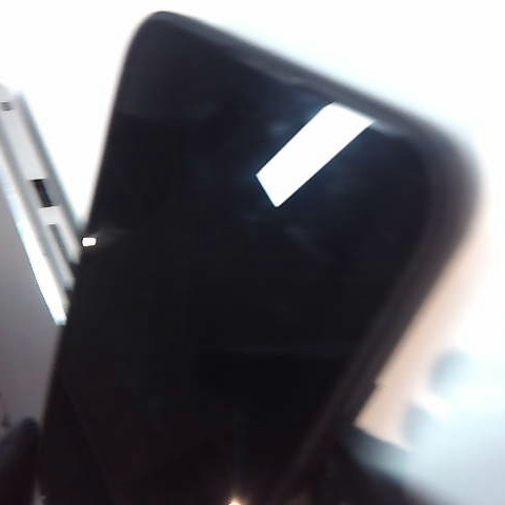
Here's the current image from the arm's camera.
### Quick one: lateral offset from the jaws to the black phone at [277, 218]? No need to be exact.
I'd say 2 cm to the right.

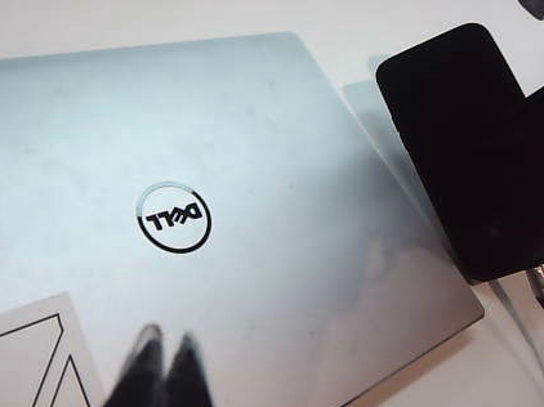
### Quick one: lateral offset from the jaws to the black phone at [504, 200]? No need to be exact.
I'd say 18 cm to the right.

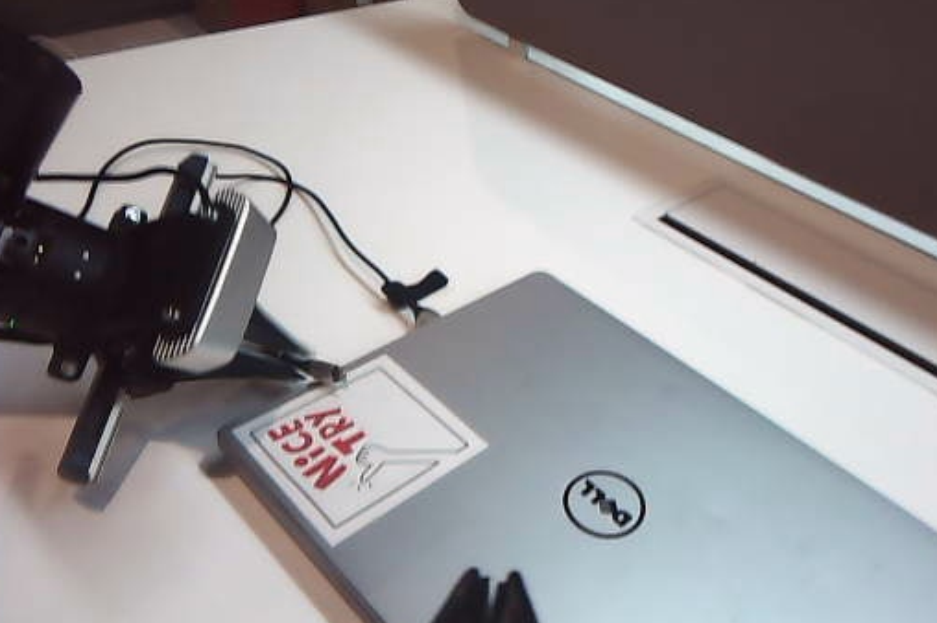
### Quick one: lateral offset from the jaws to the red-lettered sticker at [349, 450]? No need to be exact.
I'd say 11 cm to the left.

